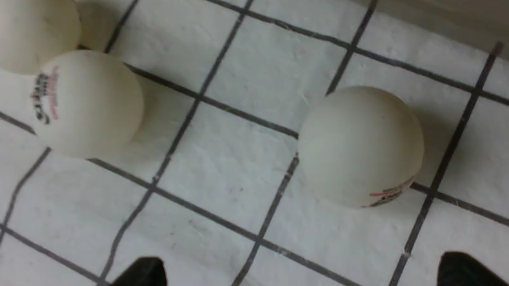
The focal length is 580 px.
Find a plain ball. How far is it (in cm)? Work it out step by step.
Pixel: (360, 137)
Edges: (299, 147), (423, 147)
Size in pixels = 423 - 299 = 124 px
Physical size ≈ 3.8 cm
Depth = focal length · physical size / size in pixels = 580 · 3.8 / 124 = 17.8 cm
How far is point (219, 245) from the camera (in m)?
0.210
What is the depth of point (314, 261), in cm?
20.1
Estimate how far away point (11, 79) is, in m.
0.248
